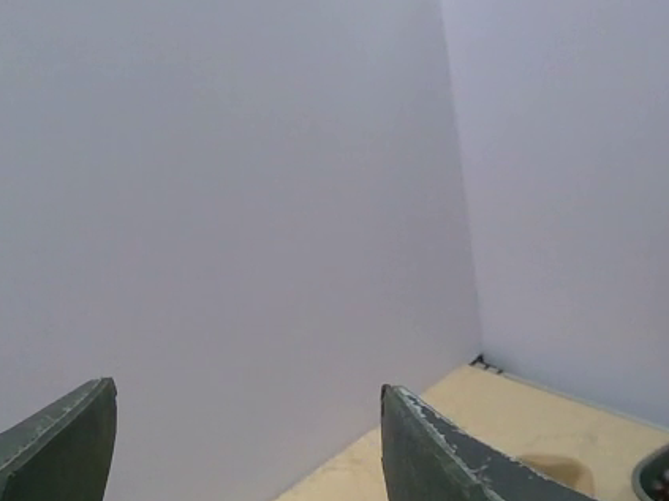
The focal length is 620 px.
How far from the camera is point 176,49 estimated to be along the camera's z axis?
733 millimetres

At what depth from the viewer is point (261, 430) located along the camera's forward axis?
898mm

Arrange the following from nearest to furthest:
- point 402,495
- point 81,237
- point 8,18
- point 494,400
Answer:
point 402,495 < point 8,18 < point 81,237 < point 494,400

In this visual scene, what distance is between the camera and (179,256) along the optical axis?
0.771 m

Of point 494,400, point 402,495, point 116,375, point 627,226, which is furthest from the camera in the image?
point 494,400

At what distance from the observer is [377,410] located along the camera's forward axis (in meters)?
1.059

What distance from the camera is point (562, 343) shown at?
108.7cm

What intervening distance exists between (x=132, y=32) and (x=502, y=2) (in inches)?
21.70

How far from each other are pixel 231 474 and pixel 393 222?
0.469 metres

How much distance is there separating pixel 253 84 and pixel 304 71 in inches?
3.38

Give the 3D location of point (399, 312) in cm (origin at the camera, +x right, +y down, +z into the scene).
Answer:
(10.8, 10.6, 105.9)

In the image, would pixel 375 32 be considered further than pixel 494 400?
No

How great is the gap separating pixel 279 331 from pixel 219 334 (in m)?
0.103

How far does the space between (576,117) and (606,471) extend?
505mm

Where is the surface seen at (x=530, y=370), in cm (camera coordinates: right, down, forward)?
(36.1, 22.4, 116.2)

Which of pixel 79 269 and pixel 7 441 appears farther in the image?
pixel 79 269

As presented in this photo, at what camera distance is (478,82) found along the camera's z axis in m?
1.032

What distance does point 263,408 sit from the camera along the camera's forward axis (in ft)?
2.934

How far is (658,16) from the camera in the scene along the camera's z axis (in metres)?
0.808

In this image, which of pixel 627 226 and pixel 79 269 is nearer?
pixel 79 269

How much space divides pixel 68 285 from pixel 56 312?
0.111ft

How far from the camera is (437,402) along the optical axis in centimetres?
109.6

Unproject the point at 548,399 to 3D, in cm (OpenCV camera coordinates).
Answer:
(35.7, 25.1, 105.2)
